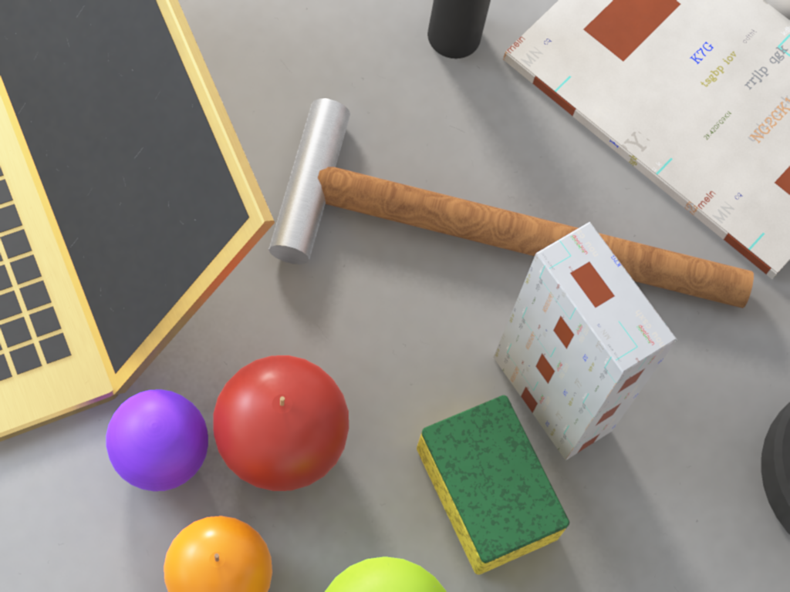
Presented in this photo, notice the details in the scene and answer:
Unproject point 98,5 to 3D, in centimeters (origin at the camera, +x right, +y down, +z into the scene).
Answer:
(-17.5, -17.2, 93.2)

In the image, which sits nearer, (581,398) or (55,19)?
(581,398)

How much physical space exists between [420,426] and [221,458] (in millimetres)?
126

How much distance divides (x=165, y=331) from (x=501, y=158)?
0.917ft

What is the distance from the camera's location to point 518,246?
1.027 meters

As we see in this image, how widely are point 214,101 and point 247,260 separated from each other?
18.9 cm

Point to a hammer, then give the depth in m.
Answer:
[460, 218], 1.023 m

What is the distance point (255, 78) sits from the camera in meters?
1.077

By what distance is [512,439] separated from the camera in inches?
37.57

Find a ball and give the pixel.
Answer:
(156, 440)

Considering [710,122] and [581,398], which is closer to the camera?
[581,398]

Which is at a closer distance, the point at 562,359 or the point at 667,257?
the point at 562,359

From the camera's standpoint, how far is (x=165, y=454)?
0.917 metres

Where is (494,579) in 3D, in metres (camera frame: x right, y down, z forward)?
(0.061, 0.173, 0.961)

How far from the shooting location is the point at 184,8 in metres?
1.093

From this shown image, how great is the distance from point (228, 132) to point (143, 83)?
3.31 inches

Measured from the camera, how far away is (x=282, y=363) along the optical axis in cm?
93.2

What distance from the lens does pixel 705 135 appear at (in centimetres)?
107.7

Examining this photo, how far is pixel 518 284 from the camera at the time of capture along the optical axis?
1.035 meters
